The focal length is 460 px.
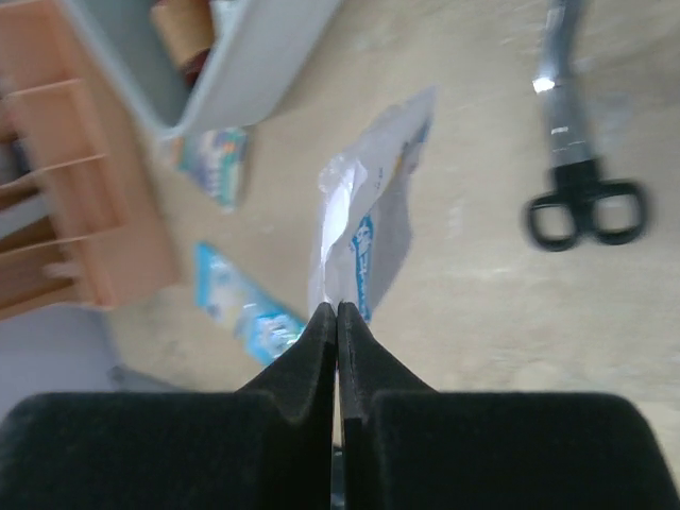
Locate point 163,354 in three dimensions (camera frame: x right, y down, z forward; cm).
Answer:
(-25.6, 14.4, 66.4)

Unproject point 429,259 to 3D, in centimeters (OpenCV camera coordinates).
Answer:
(6.3, 0.3, 32.6)

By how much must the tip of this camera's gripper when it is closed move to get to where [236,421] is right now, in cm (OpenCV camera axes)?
(-0.6, -0.6, -11.7)

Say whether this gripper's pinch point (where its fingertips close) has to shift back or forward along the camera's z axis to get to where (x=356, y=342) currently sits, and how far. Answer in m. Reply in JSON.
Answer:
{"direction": "back", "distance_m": 0.046}

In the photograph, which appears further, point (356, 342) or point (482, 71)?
point (482, 71)

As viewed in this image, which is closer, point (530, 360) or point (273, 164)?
point (530, 360)

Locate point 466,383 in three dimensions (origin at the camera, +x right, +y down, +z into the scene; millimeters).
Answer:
(94, 95, 340)

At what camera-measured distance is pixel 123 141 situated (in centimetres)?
51.7

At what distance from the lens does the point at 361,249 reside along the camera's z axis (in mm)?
156

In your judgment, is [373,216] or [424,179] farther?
[424,179]

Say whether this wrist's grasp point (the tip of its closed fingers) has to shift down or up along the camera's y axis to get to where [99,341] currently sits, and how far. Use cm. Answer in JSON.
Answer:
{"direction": "down", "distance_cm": 13.5}

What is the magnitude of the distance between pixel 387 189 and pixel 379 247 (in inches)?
0.82

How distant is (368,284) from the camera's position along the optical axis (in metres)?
0.165

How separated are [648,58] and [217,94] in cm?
24.4

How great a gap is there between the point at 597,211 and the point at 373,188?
0.160m

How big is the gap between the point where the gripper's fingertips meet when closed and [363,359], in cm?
5.6

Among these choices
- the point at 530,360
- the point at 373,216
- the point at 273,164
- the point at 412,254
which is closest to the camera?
the point at 373,216

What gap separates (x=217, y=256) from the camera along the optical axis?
489 mm

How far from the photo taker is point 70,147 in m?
0.529

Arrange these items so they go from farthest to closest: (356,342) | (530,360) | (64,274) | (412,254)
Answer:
1. (64,274)
2. (412,254)
3. (530,360)
4. (356,342)

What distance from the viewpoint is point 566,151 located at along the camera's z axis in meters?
0.246

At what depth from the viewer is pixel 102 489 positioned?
3.0cm

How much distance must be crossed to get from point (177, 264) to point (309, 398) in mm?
514

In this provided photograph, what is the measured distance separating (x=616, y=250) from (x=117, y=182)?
1.580 ft

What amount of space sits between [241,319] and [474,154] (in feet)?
0.972

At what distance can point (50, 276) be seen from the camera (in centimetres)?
71.4

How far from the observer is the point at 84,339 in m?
0.789
